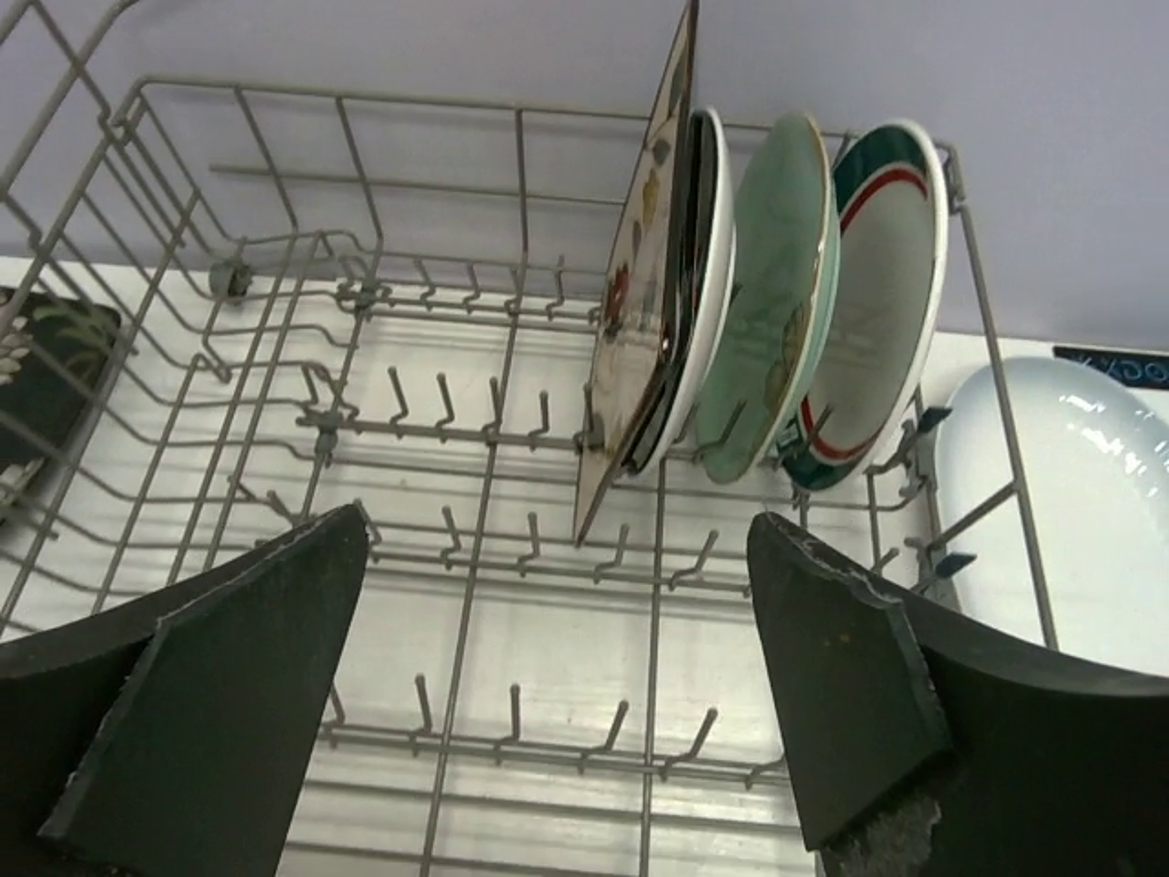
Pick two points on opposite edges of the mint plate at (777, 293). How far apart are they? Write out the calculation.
Real size ≈ 17.4 cm
Edges: (741, 478), (810, 119)
Size in the image = √((810 − 741)² + (478 − 119)²) = 366 px
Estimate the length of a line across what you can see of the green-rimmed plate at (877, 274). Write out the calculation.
Real size ≈ 17.9 cm
Edges: (835, 484), (910, 121)
Size in the image = √((910 − 835)² + (484 − 121)²) = 371 px
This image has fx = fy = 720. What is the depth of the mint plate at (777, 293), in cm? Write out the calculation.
Depth = focal length × real size / size in the image = 720 × 17.4 / 366 = 34.2 cm
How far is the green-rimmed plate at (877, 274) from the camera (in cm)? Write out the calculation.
Depth = focal length × real size / size in the image = 720 × 17.9 / 371 = 34.7 cm
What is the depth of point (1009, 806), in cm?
6.3
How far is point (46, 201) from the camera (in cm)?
51.5
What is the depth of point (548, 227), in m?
0.51
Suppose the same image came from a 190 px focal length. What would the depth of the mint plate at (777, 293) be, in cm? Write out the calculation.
Depth = focal length × real size / size in the image = 190 × 17.4 / 366 = 9.0 cm
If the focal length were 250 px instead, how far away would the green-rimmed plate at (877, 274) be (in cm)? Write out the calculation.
Depth = focal length × real size / size in the image = 250 × 17.9 / 371 = 12.1 cm
